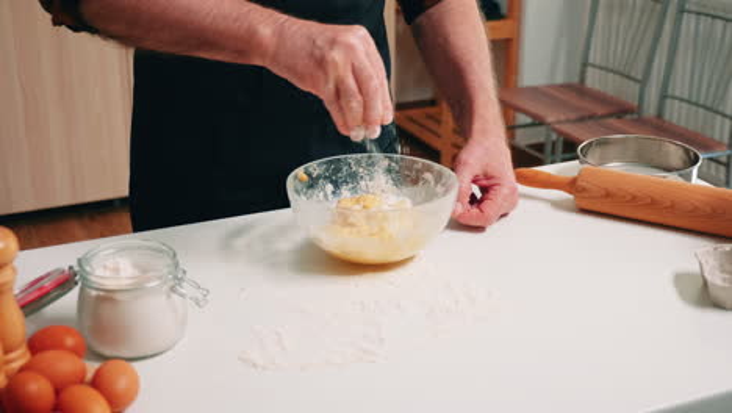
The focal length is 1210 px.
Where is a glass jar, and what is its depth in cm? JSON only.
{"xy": [133, 298], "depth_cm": 121.8}
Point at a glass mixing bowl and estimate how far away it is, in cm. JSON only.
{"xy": [362, 222], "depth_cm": 142.0}
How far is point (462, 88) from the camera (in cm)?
181.7
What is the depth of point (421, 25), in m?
1.90
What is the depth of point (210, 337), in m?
1.30
